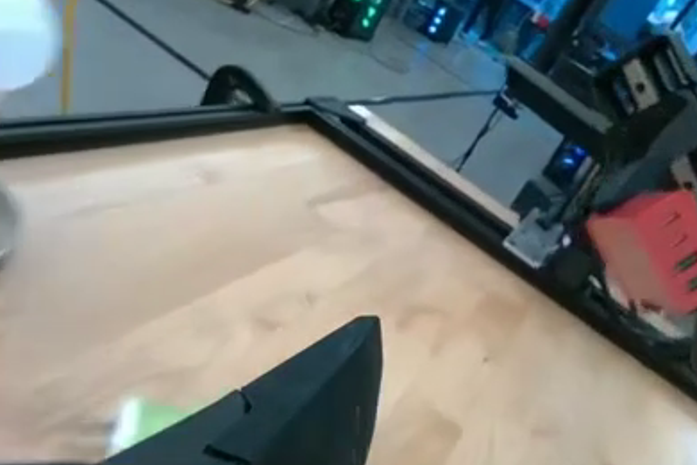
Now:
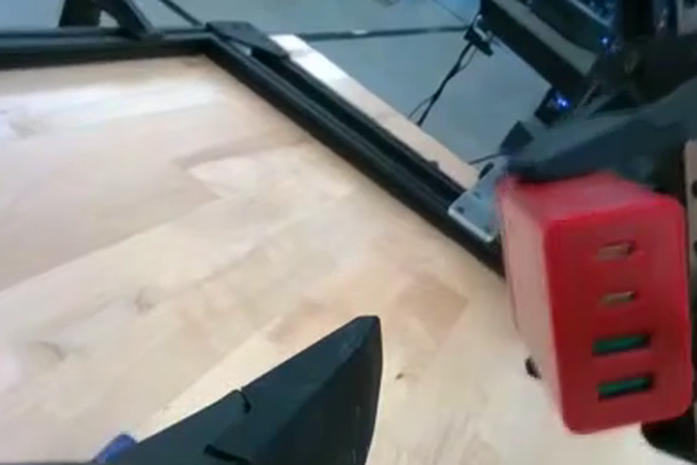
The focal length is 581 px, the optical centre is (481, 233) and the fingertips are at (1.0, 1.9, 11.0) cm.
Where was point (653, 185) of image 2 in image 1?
[664, 190]
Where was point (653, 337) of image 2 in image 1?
out of view
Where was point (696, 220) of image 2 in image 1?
[696, 202]
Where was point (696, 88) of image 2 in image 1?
[666, 134]
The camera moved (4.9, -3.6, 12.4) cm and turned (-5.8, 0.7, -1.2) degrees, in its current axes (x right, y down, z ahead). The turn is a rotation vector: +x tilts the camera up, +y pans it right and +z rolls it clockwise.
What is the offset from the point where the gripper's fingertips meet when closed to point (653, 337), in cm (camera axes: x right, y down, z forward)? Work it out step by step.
Match in image 1: out of view, so can't triangulate
Depth by eye ≈ 11.5 cm
Right of the camera = (x - centre x) * depth / focal length = (653 - 481) * 11.5 / 581 = 3.4 cm
Down from the camera = (y - centre y) * depth / focal length = (337 - 233) * 11.5 / 581 = 2.1 cm
Offset = (right, down, depth) - fingertips = (3.4, 2.1, 11.5) - (1.0, 1.9, 11.0) = (2.4, 0.2, 0.5) cm
Between the fingers? maybe
